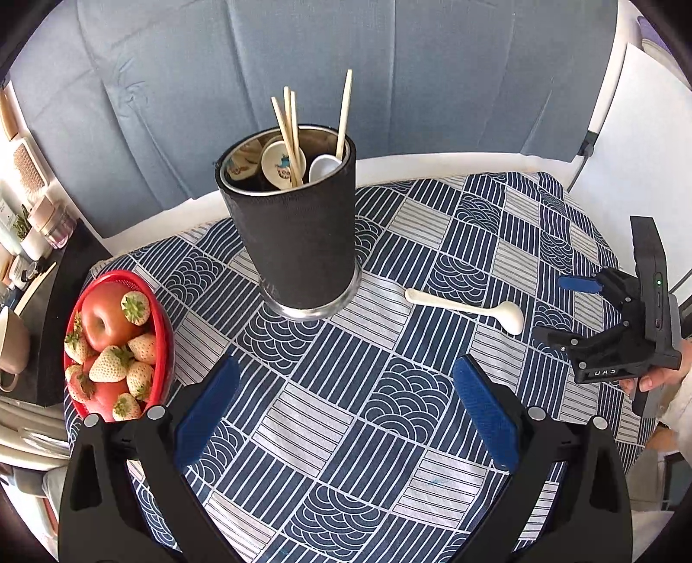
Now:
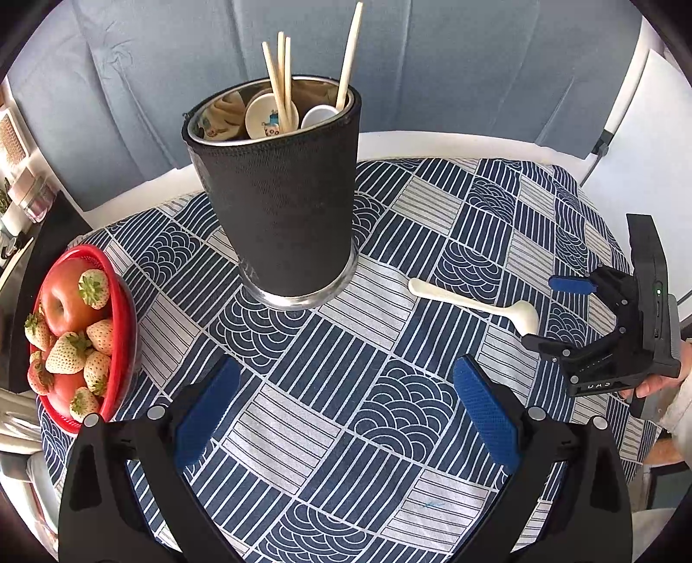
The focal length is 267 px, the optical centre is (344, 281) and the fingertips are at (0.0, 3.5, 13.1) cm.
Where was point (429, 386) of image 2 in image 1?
[427, 378]
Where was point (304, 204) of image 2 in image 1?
[315, 236]
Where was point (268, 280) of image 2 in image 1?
[286, 296]
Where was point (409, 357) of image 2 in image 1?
[408, 354]
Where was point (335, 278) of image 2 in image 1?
[342, 292]
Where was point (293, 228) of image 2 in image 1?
[307, 254]
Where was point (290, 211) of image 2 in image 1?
[305, 242]
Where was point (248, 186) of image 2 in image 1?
[271, 225]
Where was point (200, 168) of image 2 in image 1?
[234, 210]
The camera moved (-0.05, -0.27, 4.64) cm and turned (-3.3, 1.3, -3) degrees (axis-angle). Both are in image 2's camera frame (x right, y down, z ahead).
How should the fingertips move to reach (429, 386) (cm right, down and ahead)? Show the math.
Match in image 1: (427, 378)
Lens distortion: small
Without the rotation = (427, 378) rotated by (3.3, -1.3, 3) degrees = (414, 364)
Parallax in y = 364 − 386 = -22 px
Pixels from centre = 364 − 281 = 83 px
Depth = (focal length × move down − pixels from centre × move ahead) ÷ parallax = (267 × (-0.27) − 83 × 4.64) ÷ (-22) = (-72.09 − 385.12) ÷ (-22) = -457.21 ÷ (-22) = 20.8 cm
Right of the camera ≈ 7.3 cm
Down from the camera ≈ 8.9 cm
Offset = (right, down, depth) − fingertips = (7.3, 8.9, 20.8) − (0.0, 3.5, 13.1) = (7.3, 5.4, 7.7) cm
Is that point where the fingertips would close? no
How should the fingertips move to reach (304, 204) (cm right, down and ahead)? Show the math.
Match in image 1: (315, 236)
Lens distortion: too large to triangulate
Depth ≈ 14.1 cm
Right of the camera ≈ -2.2 cm
Down from the camera ≈ -4.3 cm
Offset = (right, down, depth) − fingertips = (-2.2, -4.3, 14.1) − (0.0, 3.5, 13.1) = (-2.2, -7.8, 1.0) cm
Is that point where the fingertips would close? no
